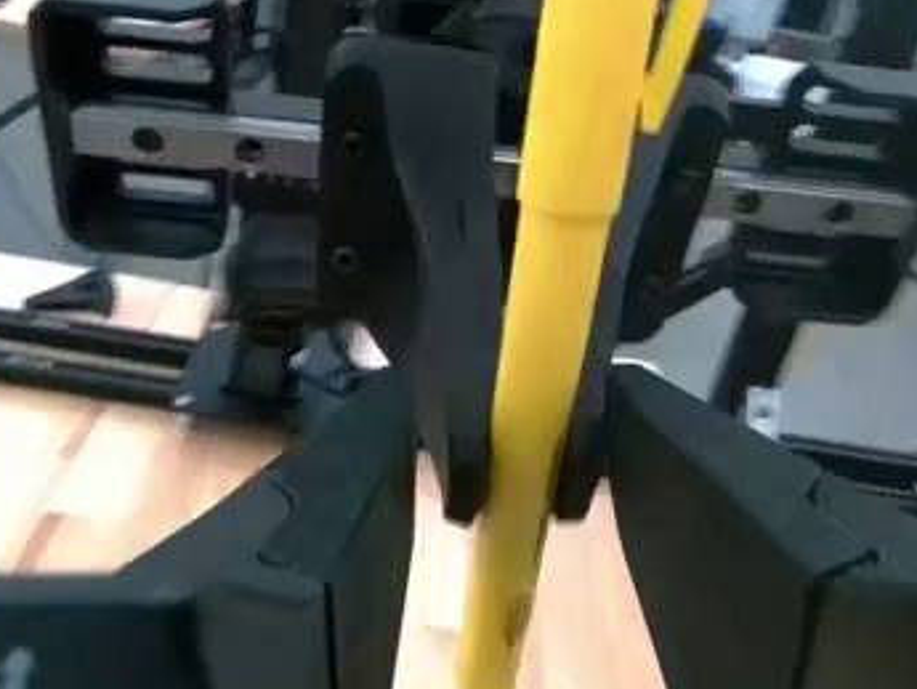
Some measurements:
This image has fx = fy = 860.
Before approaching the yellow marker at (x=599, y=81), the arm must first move 6 mm to the right and 43 mm up.
